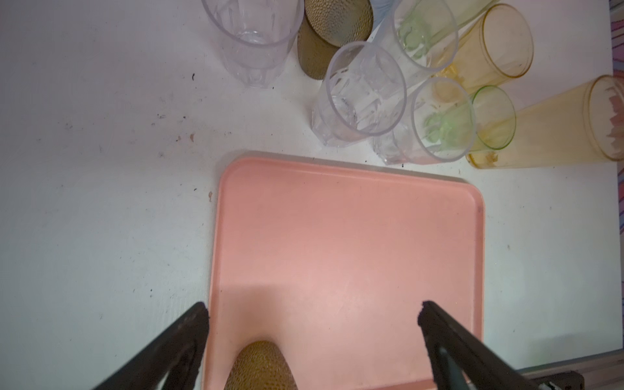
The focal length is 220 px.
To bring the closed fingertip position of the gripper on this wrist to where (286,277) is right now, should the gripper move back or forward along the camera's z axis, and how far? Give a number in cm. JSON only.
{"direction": "forward", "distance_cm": 16.6}

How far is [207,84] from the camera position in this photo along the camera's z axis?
0.25m

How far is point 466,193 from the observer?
341 millimetres

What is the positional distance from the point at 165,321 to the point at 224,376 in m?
0.08

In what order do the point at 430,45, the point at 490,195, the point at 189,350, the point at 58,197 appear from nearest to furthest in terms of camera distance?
the point at 189,350 → the point at 58,197 → the point at 430,45 → the point at 490,195

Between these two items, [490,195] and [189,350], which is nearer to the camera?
[189,350]

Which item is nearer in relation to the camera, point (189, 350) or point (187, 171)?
point (189, 350)

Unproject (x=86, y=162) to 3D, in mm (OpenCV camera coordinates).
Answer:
(-225, -27, 216)

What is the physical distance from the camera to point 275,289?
25.6cm

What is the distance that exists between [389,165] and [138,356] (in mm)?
302

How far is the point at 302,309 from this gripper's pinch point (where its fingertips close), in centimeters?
18.9

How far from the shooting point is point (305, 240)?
0.882ft

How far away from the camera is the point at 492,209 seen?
358mm

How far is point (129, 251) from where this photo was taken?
22.2 centimetres

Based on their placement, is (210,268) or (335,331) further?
(335,331)

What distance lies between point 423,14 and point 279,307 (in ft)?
1.17

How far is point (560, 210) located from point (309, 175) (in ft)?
1.58

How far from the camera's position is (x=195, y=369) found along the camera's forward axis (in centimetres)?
8.8

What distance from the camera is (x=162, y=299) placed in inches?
8.97

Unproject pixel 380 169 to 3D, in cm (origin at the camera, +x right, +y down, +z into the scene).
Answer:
(9.3, -2.9, 30.6)

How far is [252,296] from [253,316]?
21 millimetres

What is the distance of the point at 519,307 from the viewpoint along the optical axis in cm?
36.4

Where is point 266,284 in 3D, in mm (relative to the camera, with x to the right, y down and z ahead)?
(-55, 101, 254)

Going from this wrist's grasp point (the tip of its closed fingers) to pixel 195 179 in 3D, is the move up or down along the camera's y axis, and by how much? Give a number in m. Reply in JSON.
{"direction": "up", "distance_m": 0.063}

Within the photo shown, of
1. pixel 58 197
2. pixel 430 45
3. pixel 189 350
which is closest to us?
pixel 189 350

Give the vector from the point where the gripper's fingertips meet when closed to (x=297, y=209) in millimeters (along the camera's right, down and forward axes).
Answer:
(-19, -30, 174)

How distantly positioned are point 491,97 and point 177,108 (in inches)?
14.80
